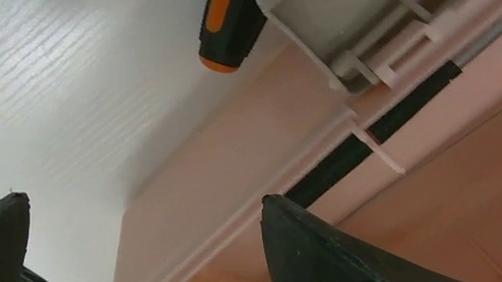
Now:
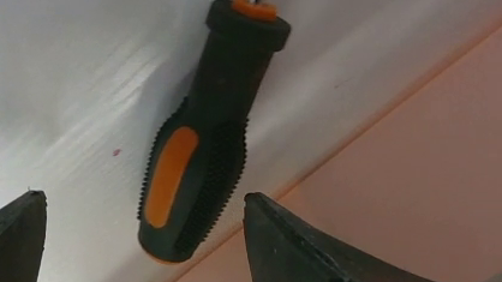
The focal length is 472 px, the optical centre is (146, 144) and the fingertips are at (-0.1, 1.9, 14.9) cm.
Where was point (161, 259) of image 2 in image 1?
[215, 63]
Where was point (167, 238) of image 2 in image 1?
[222, 39]
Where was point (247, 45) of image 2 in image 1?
out of view
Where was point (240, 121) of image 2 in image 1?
out of view
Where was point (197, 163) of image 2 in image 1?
out of view
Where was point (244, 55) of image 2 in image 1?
out of view
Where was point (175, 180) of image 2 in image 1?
out of view
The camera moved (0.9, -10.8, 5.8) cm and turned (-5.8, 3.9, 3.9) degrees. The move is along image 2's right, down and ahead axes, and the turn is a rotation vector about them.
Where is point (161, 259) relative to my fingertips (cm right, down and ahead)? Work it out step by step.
Match in image 1: (215, 63)
Lens distortion: small
Without the rotation = (215, 63) rotated by (5.8, -3.9, -3.9) degrees = (176, 10)
Parallax in y = 10 - 259 = -249 px
Pixels from centre = 10 - 144 = -134 px
Depth = (focal length * move down - pixels from centre * move ahead) / parallax = (472 * (-10.8) - (-134) * 5.8) / (-249) = (-5097.6 - (-777.2)) / (-249) = -4320.4 / (-249) = 17.4 cm
Right of the camera = (x - centre x) * depth / focal length = (161 - 146) * 17.4 / 472 = 0.6 cm
Down from the camera = (y - centre y) * depth / focal length = (259 - 144) * 17.4 / 472 = 4.2 cm
Offset = (right, down, depth) - fingertips = (0.6, 4.2, 17.4) - (-0.1, 1.9, 14.9) = (0.7, 2.3, 2.5) cm
Between the fingers? no
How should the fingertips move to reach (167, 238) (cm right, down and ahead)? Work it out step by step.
Match in image 1: (222, 39)
Lens distortion: small
Without the rotation = (222, 39) rotated by (5.8, -3.9, -3.9) degrees = (182, -15)
Parallax in y = -15 - 238 = -253 px
Pixels from centre = -15 - 144 = -159 px
Depth = (focal length * move down - pixels from centre * move ahead) / parallax = (472 * (-10.8) - (-159) * 5.8) / (-253) = (-5097.6 - (-922.2)) / (-253) = -4175.4 / (-253) = 16.5 cm
Right of the camera = (x - centre x) * depth / focal length = (167 - 146) * 16.5 / 472 = 0.7 cm
Down from the camera = (y - centre y) * depth / focal length = (238 - 144) * 16.5 / 472 = 3.3 cm
Offset = (right, down, depth) - fingertips = (0.7, 3.3, 16.5) - (-0.1, 1.9, 14.9) = (0.8, 1.4, 1.6) cm
Between the fingers? no
